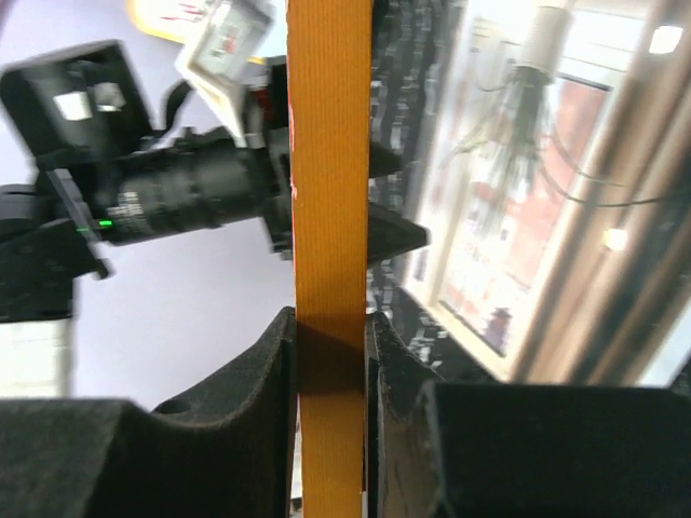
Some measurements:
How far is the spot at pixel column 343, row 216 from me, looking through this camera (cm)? The estimated depth of the spot at pixel column 343, row 216 from the camera is 12.3 cm.
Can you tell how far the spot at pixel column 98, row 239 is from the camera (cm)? In this image, the depth of the spot at pixel column 98, row 239 is roughly 28.4 cm.
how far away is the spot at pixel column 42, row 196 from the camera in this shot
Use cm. In camera coordinates, the spot at pixel column 42, row 196 has a depth of 28.2 cm.
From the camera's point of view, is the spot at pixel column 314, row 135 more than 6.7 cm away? Yes.
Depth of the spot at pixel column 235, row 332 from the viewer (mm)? The estimated depth of the spot at pixel column 235, row 332 from the camera is 792 mm.
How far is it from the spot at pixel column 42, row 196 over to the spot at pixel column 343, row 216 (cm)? The spot at pixel column 42, row 196 and the spot at pixel column 343, row 216 sit about 24.1 cm from each other.
